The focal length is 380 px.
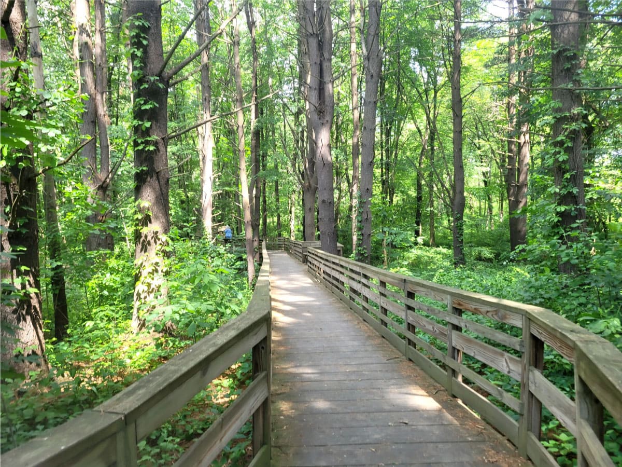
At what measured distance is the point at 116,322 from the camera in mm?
6621

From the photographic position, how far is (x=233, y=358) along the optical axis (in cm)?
239

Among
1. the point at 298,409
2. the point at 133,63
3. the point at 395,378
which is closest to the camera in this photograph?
the point at 298,409

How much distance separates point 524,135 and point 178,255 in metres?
15.2

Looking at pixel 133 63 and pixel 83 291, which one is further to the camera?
pixel 83 291

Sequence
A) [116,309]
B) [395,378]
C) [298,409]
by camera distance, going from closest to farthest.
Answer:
[298,409], [395,378], [116,309]

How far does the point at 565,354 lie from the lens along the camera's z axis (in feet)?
7.82

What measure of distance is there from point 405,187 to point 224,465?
29222 millimetres

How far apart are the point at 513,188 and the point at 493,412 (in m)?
17.4

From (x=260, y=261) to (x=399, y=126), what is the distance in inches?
562

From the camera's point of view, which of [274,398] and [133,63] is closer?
[274,398]

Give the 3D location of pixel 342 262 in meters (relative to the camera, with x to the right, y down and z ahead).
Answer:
(0.77, 0.71, 9.18)

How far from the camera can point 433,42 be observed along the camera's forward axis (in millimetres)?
20453

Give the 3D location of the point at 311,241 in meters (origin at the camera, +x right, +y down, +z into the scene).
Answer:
(0.04, 0.38, 19.33)

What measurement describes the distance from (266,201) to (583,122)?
101ft

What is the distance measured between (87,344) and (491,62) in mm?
12599

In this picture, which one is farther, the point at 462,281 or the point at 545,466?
the point at 462,281

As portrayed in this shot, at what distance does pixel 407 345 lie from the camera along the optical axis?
17.3 feet

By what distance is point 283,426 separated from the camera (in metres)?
3.46

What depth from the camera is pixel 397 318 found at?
7246mm

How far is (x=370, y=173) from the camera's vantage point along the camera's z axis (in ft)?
42.9

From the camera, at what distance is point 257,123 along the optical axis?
18844 mm

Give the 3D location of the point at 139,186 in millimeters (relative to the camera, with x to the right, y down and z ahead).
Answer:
(-2858, -783, 6309)
